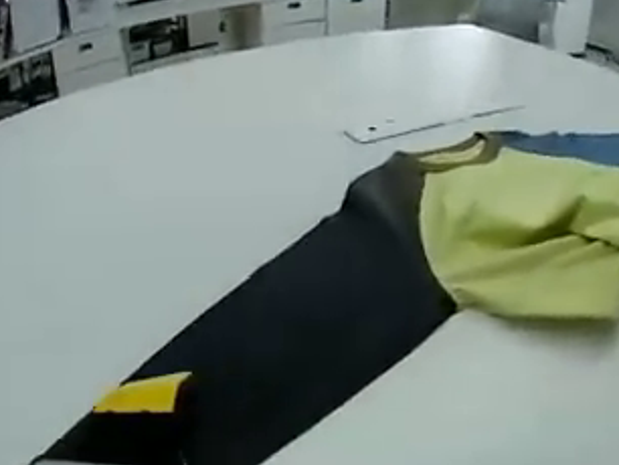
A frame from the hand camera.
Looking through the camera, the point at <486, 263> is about 304 mm away.
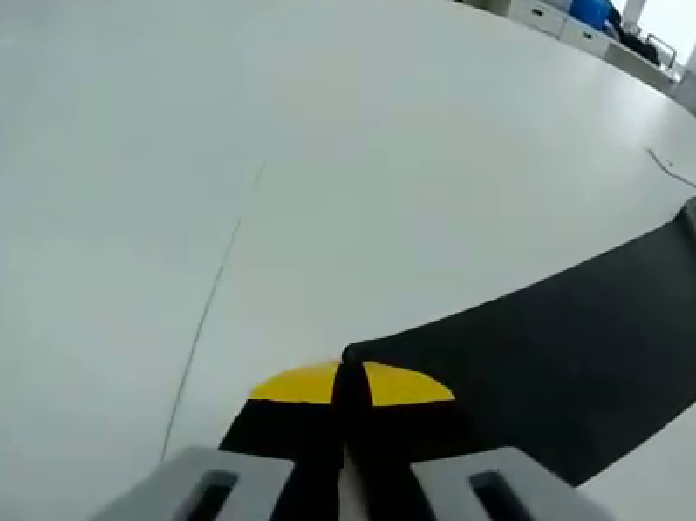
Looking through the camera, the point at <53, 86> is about 212 mm away.
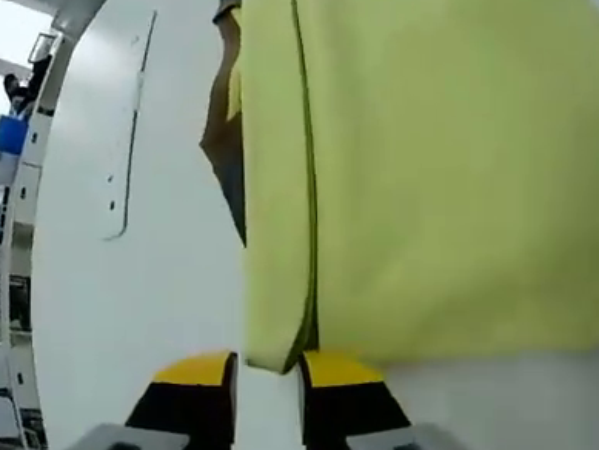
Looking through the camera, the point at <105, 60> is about 419 mm away.
